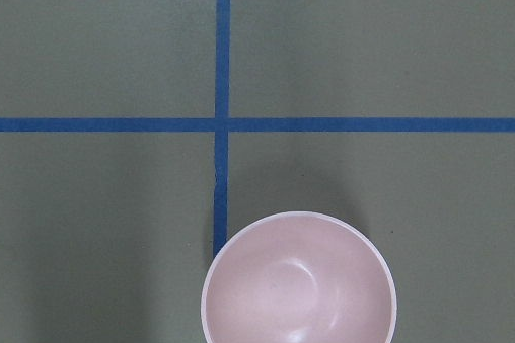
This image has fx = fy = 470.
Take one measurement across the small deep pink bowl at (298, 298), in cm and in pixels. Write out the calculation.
Actual size ~ 12.5 cm
Edges: (201, 308), (395, 308)
Size in pixels = 395 - 201 = 194 px
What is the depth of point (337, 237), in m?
0.312
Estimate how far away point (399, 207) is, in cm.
34.6
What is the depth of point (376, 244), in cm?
34.9
